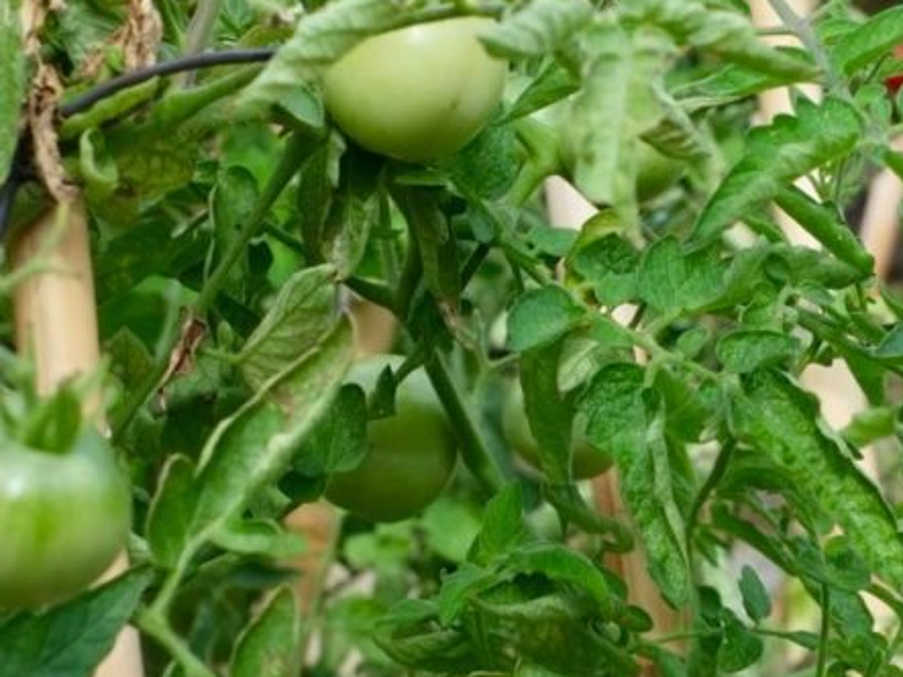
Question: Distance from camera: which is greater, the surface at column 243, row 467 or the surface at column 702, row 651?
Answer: surface at column 702, row 651

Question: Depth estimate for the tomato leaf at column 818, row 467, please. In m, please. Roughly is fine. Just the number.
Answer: 1.2

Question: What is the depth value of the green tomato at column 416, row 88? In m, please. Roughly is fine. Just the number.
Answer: 1.2

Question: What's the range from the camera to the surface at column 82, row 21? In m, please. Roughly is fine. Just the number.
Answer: 1.3

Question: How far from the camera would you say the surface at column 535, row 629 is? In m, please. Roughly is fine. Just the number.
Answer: 1.3

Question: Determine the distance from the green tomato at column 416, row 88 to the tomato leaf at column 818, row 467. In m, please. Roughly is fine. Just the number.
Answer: 0.2

